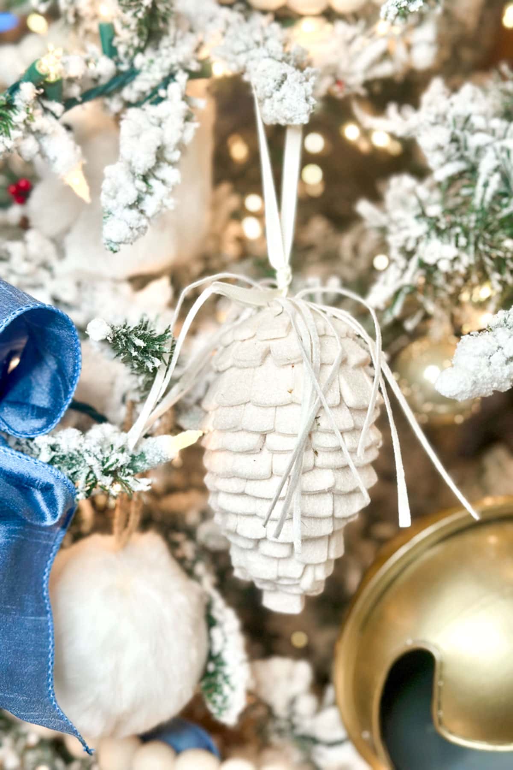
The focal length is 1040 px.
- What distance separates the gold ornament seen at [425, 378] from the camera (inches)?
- 17.4 inches
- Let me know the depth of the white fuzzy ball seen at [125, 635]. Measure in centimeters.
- 39.0 centimeters
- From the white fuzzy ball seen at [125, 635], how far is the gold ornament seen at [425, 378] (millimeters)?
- 163 millimeters
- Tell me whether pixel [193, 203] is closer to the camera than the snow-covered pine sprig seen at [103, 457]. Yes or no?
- no
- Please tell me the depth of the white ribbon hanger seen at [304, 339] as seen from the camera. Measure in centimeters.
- 35.5 centimeters
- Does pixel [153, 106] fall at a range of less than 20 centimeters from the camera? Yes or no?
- no
